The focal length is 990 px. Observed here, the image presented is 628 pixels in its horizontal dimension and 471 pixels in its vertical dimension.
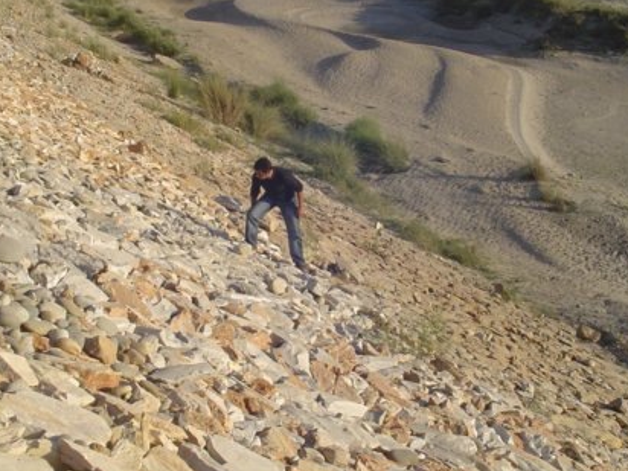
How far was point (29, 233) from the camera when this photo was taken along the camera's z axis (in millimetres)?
6816

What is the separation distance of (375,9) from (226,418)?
2705 cm

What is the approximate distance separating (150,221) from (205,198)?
1.65m

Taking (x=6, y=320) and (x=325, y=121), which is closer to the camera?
(x=6, y=320)

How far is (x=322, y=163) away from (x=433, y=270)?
190 inches

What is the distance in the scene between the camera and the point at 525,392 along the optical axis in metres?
8.29

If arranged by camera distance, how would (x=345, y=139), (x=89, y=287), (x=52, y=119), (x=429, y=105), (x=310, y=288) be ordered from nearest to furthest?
(x=89, y=287) < (x=310, y=288) < (x=52, y=119) < (x=345, y=139) < (x=429, y=105)

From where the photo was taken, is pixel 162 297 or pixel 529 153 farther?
pixel 529 153

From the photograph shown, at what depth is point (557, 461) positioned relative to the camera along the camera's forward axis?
23.2 feet

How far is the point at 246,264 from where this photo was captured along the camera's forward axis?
856 centimetres

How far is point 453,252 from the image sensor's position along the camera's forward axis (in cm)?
1303

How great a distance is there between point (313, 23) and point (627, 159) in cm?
1310

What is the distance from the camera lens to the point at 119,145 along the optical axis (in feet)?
34.7

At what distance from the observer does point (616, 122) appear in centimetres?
1997

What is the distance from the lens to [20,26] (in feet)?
54.8

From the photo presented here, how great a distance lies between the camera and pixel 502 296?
11379 millimetres

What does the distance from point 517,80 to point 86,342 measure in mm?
18704

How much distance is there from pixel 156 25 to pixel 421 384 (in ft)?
66.9

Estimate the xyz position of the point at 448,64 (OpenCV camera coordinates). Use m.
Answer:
(3.14, -3.97, 22.99)

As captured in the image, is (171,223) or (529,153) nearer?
(171,223)

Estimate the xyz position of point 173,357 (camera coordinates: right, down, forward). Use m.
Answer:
(-0.86, 0.75, 6.11)

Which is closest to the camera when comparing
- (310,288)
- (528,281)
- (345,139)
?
(310,288)

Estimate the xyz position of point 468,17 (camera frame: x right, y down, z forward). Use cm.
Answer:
(454, -639, 2892)
